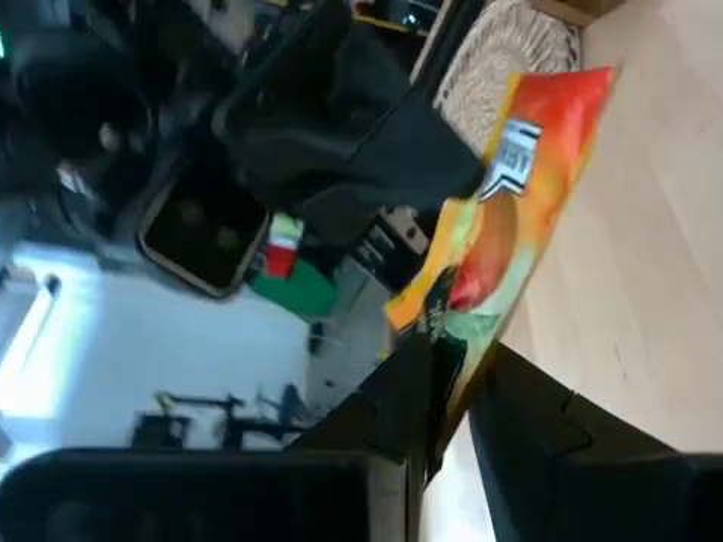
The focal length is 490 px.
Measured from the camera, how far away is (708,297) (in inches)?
8.88

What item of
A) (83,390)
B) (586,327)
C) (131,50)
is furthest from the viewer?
(83,390)

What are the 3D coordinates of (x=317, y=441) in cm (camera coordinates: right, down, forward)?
(-0.5, 2.1, 6.1)

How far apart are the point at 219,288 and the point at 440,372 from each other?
0.122 m

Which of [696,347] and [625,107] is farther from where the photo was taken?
[625,107]

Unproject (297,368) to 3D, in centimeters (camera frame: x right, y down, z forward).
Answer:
(-54.1, 83.6, 425.3)

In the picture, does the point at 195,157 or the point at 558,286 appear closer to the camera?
the point at 195,157

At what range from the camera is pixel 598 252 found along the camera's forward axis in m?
0.310

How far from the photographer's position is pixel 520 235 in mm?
89

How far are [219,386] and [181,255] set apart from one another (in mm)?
4183

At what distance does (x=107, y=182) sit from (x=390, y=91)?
0.354ft

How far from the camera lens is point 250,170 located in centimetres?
15.9

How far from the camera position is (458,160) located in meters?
0.128

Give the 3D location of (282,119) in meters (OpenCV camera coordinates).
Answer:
(-0.024, -0.046, 0.153)

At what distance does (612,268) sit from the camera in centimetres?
29.4

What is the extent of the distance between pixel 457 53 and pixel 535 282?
411mm

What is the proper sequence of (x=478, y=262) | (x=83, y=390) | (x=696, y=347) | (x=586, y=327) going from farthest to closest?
(x=83, y=390)
(x=586, y=327)
(x=696, y=347)
(x=478, y=262)

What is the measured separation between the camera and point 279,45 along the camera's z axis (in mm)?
150

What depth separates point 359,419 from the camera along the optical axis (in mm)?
67

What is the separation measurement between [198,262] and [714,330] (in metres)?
0.234

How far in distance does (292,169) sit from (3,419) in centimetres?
452.6

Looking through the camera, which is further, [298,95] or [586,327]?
[586,327]

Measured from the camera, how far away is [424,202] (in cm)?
13.6
